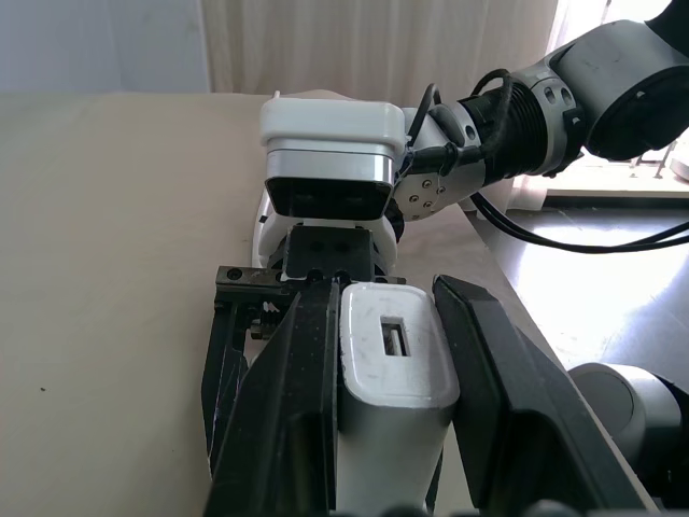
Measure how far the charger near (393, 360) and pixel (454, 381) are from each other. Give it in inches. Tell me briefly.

Close to 0.5 inches.

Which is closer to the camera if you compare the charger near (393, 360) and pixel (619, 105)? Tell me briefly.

Going with the charger near (393, 360).

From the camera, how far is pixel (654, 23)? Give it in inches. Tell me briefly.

Somewhere near 9.8 inches.

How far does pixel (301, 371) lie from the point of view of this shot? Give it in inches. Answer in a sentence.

Its depth is about 2.6 inches.

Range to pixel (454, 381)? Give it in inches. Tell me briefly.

Roughly 3.0 inches from the viewpoint.

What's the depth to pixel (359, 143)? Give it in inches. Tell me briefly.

Estimated at 5.4 inches.

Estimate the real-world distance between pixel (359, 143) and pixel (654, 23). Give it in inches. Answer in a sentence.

That's roughly 9.2 inches.

